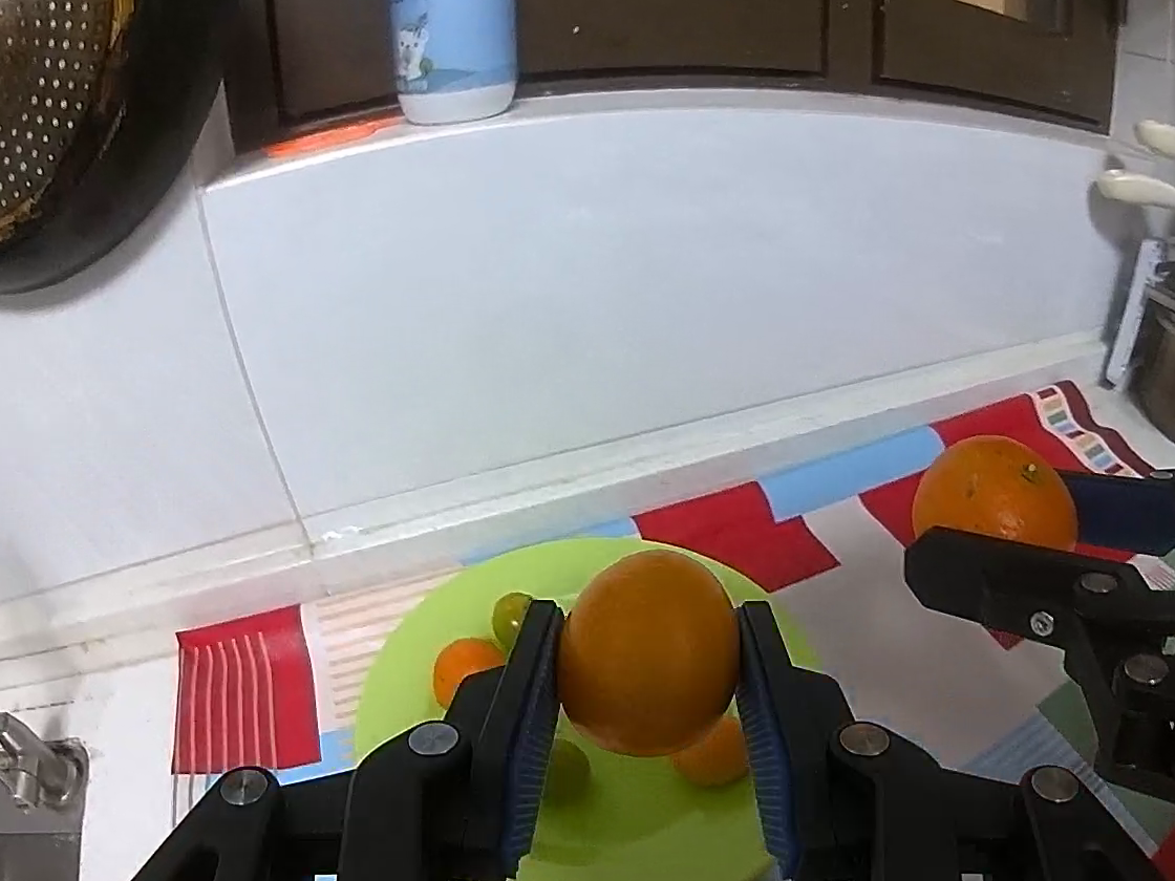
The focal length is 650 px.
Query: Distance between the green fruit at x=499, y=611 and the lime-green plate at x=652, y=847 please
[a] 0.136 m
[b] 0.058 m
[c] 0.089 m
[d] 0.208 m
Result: [a]
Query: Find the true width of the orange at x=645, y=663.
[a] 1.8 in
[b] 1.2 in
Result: [b]
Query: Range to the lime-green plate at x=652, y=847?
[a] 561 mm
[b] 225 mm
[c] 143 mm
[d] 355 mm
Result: [b]
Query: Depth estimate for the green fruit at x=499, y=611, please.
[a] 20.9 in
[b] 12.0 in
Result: [b]
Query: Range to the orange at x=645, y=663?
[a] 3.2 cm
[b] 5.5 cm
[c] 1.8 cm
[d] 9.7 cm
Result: [d]
